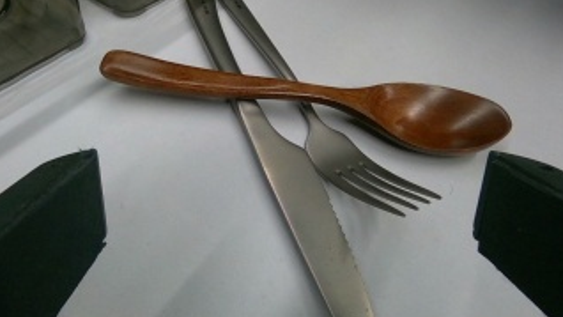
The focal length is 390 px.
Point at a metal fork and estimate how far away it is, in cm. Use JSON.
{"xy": [347, 169], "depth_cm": 16.1}
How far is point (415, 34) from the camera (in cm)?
24.0
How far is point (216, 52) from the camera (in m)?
0.200
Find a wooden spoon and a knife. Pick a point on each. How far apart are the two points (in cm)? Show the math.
Wooden spoon: pixel (438, 119), depth ≈ 17.3 cm
Knife: pixel (294, 181), depth ≈ 15.4 cm
Gap across the image ≈ 7.2 cm
Depth gap = 17.3 - 15.4 = 1.9 cm
Total distance = √(gap across the image² + depth gap²) = √(7.2² + 1.9²) = 7.4 cm
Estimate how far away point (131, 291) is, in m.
0.125
